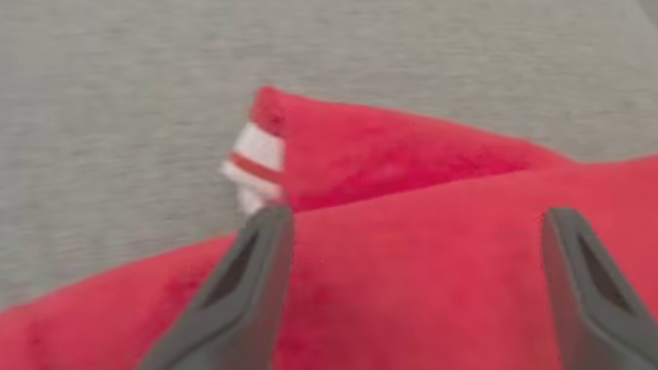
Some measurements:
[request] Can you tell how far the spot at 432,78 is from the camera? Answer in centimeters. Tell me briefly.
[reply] The camera sees the spot at 432,78 at a depth of 21.5 cm.
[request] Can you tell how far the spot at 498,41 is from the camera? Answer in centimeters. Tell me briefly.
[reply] The camera sees the spot at 498,41 at a depth of 23.1 cm.
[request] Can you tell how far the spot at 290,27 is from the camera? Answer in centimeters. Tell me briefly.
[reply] The camera sees the spot at 290,27 at a depth of 22.4 cm.
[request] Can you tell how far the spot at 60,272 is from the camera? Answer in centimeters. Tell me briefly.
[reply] The camera sees the spot at 60,272 at a depth of 16.7 cm.
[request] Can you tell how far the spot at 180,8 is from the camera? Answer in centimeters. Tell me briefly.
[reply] The camera sees the spot at 180,8 at a depth of 22.4 cm.
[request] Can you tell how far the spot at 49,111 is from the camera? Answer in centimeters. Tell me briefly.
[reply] The camera sees the spot at 49,111 at a depth of 19.2 cm.
